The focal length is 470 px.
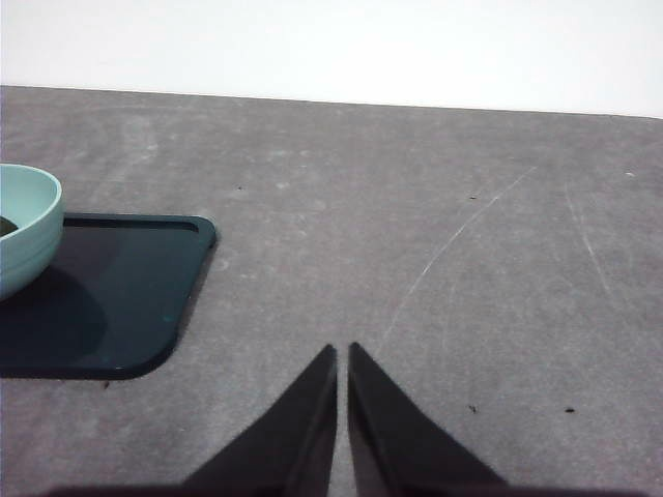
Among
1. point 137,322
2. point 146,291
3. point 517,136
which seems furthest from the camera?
point 517,136

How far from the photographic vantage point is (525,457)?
22.7 cm

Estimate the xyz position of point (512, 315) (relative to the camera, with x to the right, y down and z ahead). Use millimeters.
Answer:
(115, 46, 313)

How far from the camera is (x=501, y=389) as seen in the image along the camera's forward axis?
26.1 cm

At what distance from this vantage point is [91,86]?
0.664 m

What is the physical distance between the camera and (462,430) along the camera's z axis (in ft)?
0.779

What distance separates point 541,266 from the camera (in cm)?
36.2

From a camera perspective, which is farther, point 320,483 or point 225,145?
point 225,145

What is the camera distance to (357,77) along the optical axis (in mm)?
660

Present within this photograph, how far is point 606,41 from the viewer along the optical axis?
2.089ft

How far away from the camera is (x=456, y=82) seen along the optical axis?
26.18 inches

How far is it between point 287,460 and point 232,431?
0.573 ft

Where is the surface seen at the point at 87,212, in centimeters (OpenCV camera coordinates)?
(-21.3, -2.9, 39.7)

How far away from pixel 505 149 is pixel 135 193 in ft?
1.360

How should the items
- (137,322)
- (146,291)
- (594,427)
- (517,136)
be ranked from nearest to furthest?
(594,427) → (137,322) → (146,291) → (517,136)

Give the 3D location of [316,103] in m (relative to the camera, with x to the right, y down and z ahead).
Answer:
(-0.034, -0.210, 0.681)

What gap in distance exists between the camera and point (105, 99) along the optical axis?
64.3cm

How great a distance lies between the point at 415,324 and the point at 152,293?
17.3 centimetres

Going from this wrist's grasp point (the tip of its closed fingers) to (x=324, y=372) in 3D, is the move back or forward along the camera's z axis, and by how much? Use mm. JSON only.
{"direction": "back", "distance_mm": 20}

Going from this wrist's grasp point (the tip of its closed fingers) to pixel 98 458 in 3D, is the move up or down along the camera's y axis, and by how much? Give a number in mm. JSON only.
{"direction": "down", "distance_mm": 68}

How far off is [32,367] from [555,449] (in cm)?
27.3

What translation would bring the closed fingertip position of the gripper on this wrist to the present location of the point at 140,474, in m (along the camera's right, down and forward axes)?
(-0.090, 0.073, 0.087)

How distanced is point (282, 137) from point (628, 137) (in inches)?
17.94

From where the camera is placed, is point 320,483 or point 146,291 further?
point 146,291

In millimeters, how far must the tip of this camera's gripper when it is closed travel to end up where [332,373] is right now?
20

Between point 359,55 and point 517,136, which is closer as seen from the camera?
point 517,136

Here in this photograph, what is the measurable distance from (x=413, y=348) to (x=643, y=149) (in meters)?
0.489
